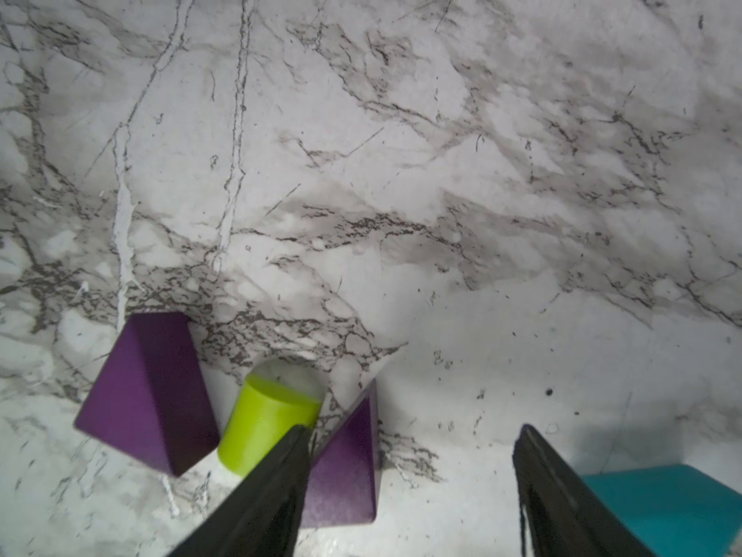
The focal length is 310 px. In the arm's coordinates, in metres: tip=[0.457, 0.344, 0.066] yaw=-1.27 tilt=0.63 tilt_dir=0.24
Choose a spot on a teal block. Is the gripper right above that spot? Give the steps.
Teal block: pixel (664, 507)
Going straight down, the gripper lands at: (413, 411)
Offset right in the picture ≈ 0.097 m
Offset up in the picture ≈ -0.029 m
Picture right, in the arm's axes = (cos(yaw), sin(yaw)) = (cos(-1.27), sin(-1.27)) = (0.296, -0.955)
Picture up, in the arm's axes = (-sin(yaw), cos(yaw)) = (0.955, 0.296)
Move = offset right × picture right + offset up × picture up = 0.097 × (0.296, -0.955) + (-0.029) × (0.955, 0.296) = (0.001, -0.101) m
Goal = tip + move = (0.457, 0.344) + (0.001, -0.101) = (0.458, 0.243) m
Distance to move = √(0.001² + (-0.101)²) = 0.101 m
Lined up (within 0.02 m)? 0.101 ≥ 0.02, so no
